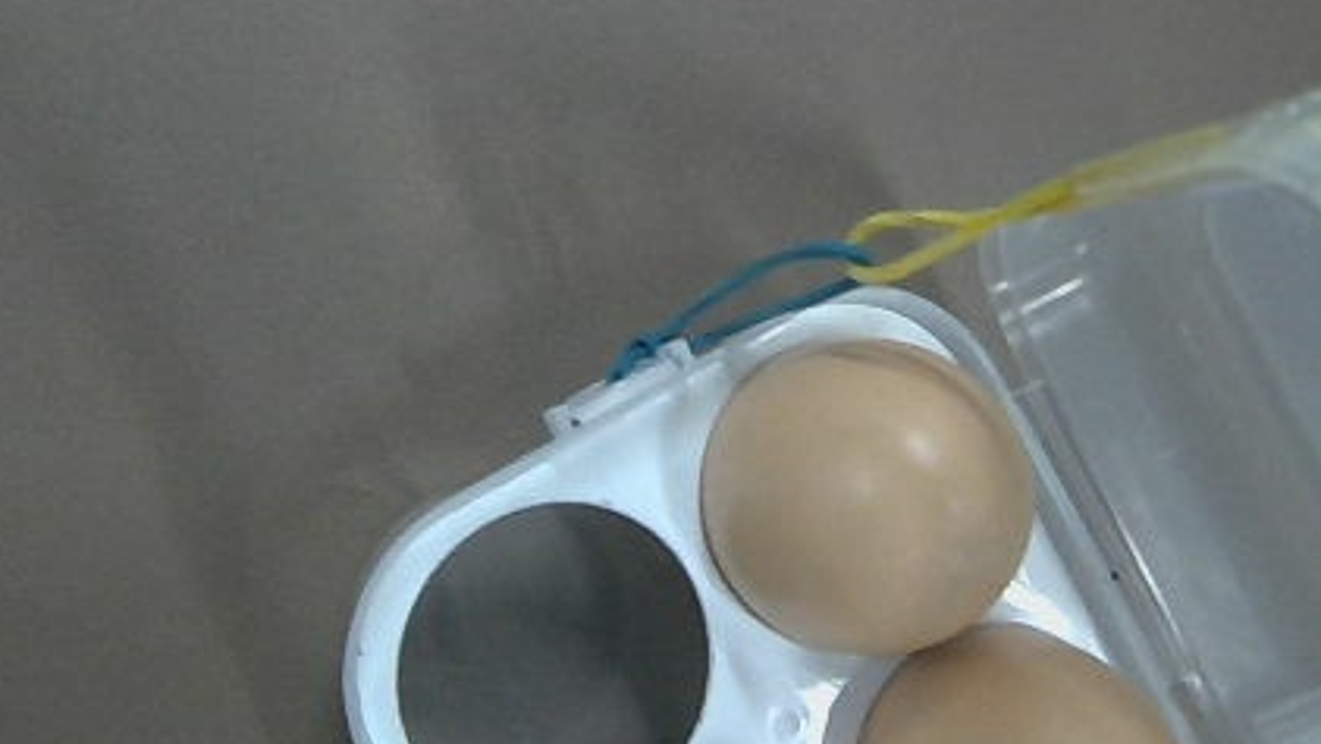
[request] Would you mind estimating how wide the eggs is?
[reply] 1.7 inches
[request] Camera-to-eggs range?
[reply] 7.3 inches
